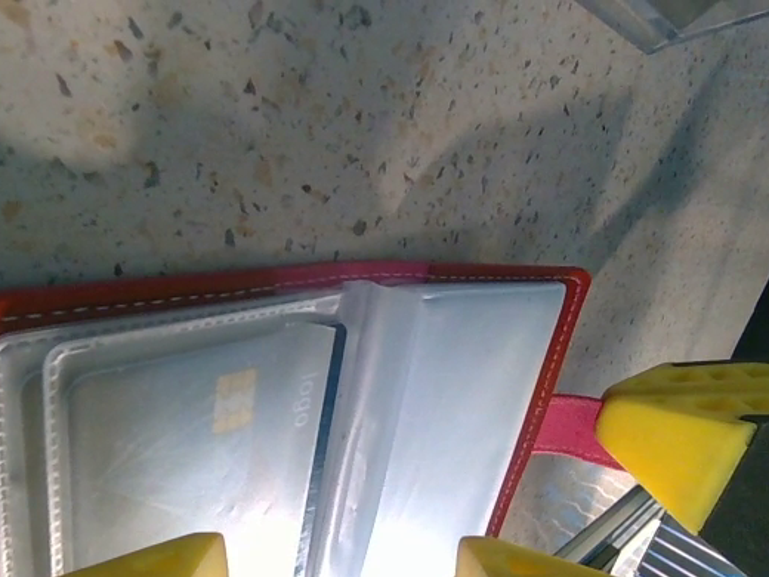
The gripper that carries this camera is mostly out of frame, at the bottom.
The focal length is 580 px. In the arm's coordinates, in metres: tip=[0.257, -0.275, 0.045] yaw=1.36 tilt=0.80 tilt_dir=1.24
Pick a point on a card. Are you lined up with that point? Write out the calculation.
Card: at (192, 444)
Where the gripper would land if it went straight down: (241, 483)
Gap right in the image ≈ -0.008 m
Gap up in the image ≈ 0.015 m
Image right, in the arm's axes = (cos(yaw), sin(yaw)) = (cos(1.36), sin(1.36)) = (0.209, 0.978)
Image up, in the arm's axes = (-sin(yaw), cos(yaw)) = (-0.978, 0.209)
Move = gap right · image right + gap up · image up = -0.008 · (0.209, 0.978) + 0.015 · (-0.978, 0.209) = (-0.016, -0.005) m
Target = tip + move = (0.257, -0.275) + (-0.016, -0.005) = (0.241, -0.280) m
Length of the move = √((-0.016)² + (-0.005)²) = 0.017 m
Lined up (within 0.02 m)? 0.017 < 0.02, so yes
